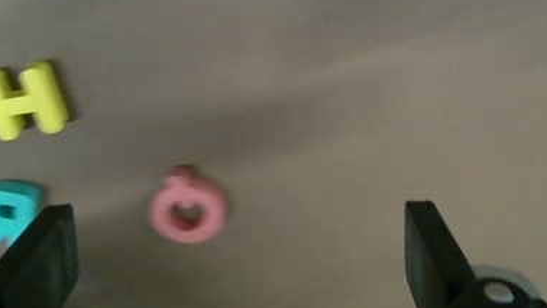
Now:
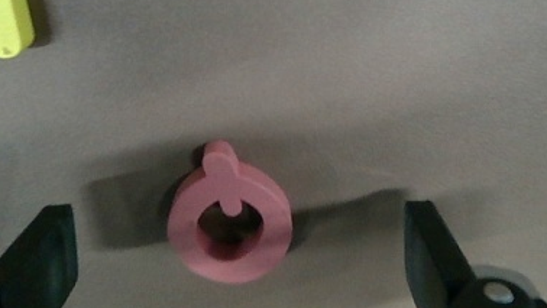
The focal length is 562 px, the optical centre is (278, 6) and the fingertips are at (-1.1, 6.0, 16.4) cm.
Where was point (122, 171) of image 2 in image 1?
[123, 184]
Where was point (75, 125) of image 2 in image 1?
[95, 162]
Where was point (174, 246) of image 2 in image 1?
[154, 225]
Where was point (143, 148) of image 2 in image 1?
[137, 170]
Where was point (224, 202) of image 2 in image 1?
[182, 201]
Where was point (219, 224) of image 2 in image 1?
[183, 212]
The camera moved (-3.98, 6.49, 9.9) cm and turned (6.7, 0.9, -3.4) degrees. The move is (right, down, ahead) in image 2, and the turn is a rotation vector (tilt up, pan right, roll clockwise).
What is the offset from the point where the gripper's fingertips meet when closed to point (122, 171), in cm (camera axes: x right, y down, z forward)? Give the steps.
In image 1: (123, 184)
Lens distortion: small
Corrected for the turn = (123, 184) rotated by (-6.7, -0.9, 3.4) degrees = (93, 250)
Disparity in y = 250 − 171 = 79 px
Pixels from centre = 250 − 6 = 244 px
Depth = (focal length × move down − pixels from centre × move ahead) ÷ disparity = (562 × 6.49 − 244 × 9.9) ÷ 79 = (3647.38 − 2415.6) ÷ 79 = 1231.78 ÷ 79 = 15.6 cm
Right of the camera = (x − centre x) × depth ÷ focal length = (122 − 278) × 15.6 ÷ 562 = -4.3 cm
Down from the camera = (y − centre y) × depth ÷ focal length = (171 − 6) × 15.6 ÷ 562 = 4.6 cm
From the fingertips = (right, down, depth) − fingertips = (-4.3, 4.6, 15.6) − (-1.1, 6.0, 16.4) = (-3.2, -1.4, -0.8) cm
Is that point where the fingertips would close? maybe
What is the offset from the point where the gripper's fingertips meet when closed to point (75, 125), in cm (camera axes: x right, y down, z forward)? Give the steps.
In image 1: (95, 162)
Lens distortion: small
Corrected for the turn = (95, 162) rotated by (-6.7, -0.9, 3.4) degrees = (66, 224)
Disparity in y = 224 − 125 = 99 px
Pixels from centre = 224 − 6 = 218 px
Depth = (focal length × move down − pixels from centre × move ahead) ÷ disparity = (562 × 6.49 − 218 × 9.9) ÷ 99 = (3647.38 − 2158.2) ÷ 99 = 1489.18 ÷ 99 = 15.0 cm
Right of the camera = (x − centre x) × depth ÷ focal length = (75 − 278) × 15.0 ÷ 562 = -5.4 cm
Down from the camera = (y − centre y) × depth ÷ focal length = (125 − 6) × 15.0 ÷ 562 = 3.2 cm
From the fingertips = (right, down, depth) − fingertips = (-5.4, 3.2, 15.0) − (-1.1, 6.0, 16.4) = (-4.3, -2.8, -1.4) cm
Is that point where the fingertips would close? no
